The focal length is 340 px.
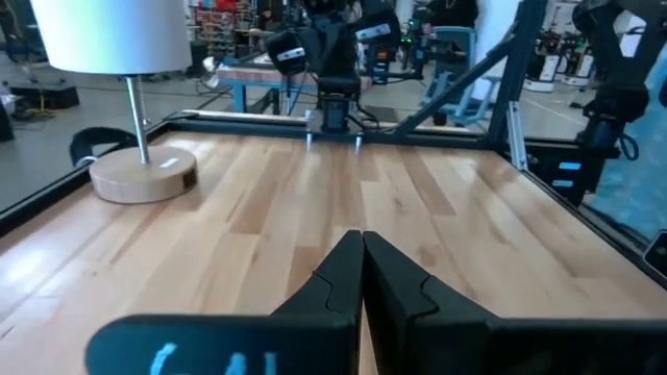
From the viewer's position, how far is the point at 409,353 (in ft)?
0.20

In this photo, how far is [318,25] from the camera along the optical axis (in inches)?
18.37

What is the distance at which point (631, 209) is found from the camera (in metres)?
2.22

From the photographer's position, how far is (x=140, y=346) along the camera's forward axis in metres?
0.03

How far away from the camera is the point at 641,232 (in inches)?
85.02

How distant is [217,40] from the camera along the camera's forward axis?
410.5cm

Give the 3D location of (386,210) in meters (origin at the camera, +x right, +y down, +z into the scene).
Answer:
(0.071, 0.029, 0.479)

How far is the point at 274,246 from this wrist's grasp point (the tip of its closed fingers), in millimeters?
293

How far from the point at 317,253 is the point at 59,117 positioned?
15.105 feet

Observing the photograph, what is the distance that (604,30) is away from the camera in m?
0.75

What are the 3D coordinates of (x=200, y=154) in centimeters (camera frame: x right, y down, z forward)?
(-25.1, -6.6, 62.2)

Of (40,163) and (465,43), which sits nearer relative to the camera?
(465,43)

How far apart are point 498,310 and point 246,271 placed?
0.821 ft

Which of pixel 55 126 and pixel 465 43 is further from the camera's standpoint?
pixel 55 126

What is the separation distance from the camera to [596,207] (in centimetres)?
247.9

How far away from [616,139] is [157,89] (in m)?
5.17

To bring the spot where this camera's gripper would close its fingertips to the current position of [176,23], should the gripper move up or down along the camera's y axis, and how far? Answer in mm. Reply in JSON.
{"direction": "up", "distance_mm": 219}

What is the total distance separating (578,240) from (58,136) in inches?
161.00

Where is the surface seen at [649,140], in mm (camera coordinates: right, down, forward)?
(1965, -314, 2091)

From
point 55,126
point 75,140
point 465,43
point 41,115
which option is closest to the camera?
point 75,140

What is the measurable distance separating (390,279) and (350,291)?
0.46 inches

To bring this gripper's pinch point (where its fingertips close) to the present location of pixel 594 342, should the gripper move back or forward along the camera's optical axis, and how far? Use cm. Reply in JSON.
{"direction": "back", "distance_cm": 7.4}

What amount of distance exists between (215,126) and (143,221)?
0.37 meters

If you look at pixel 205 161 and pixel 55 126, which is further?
pixel 55 126

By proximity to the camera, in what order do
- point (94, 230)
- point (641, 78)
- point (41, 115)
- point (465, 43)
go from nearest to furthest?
point (94, 230) < point (641, 78) < point (465, 43) < point (41, 115)

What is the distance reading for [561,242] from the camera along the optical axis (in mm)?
435

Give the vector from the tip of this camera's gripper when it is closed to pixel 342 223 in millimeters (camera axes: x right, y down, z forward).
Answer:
(-2, 24, 333)
